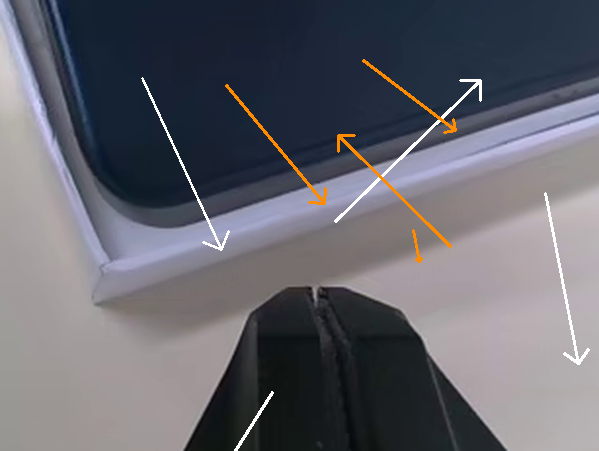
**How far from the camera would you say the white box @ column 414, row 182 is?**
roughly 15.3 centimeters

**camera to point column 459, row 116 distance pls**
roughly 15.8 centimeters

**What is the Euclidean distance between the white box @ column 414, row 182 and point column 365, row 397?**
roughly 8.9 centimeters

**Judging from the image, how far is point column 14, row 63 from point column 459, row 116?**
roughly 8.6 centimeters

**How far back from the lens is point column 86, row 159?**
roughly 13.1 centimeters

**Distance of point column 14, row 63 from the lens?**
roughly 13.3 centimeters

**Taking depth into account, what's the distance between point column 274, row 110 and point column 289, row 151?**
roughly 0.8 centimeters

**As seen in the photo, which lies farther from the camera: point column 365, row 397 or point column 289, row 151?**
point column 289, row 151

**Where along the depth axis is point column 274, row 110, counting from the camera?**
roughly 14.0 centimeters

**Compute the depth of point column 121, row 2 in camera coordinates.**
roughly 12.8 centimeters

